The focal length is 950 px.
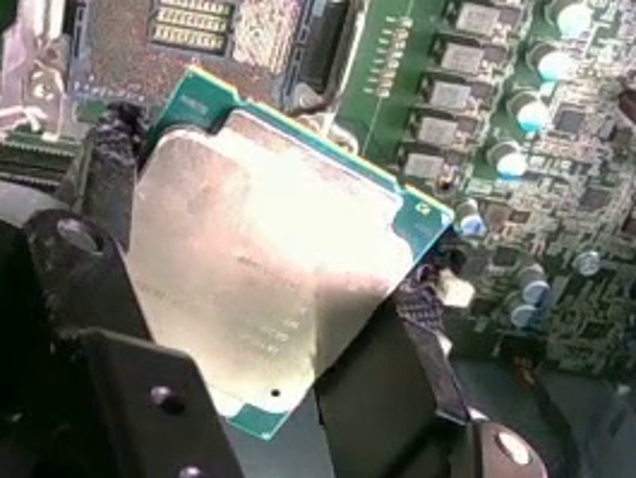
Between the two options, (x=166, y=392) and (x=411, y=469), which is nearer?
(x=166, y=392)

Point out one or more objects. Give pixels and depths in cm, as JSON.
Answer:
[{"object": "cpu", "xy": [267, 260], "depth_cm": 14.1}]

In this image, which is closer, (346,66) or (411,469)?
(411,469)

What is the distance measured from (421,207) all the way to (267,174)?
24 millimetres

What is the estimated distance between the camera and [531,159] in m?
0.28

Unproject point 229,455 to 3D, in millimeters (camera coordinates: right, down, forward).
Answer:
(-8, 19, 84)

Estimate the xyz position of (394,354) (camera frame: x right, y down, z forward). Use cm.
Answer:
(1.1, 1.7, 14.0)

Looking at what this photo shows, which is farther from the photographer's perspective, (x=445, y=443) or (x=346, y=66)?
(x=346, y=66)

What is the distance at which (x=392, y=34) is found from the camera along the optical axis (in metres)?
0.25

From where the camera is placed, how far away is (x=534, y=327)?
30.8cm

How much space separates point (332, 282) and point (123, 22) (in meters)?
0.12

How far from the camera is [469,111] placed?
0.27m

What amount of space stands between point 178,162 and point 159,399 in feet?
0.18

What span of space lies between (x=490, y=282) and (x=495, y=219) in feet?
0.07

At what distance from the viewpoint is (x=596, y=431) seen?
0.29 metres

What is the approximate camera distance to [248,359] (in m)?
0.15

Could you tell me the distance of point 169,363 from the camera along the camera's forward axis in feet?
0.30

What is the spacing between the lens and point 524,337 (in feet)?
1.01
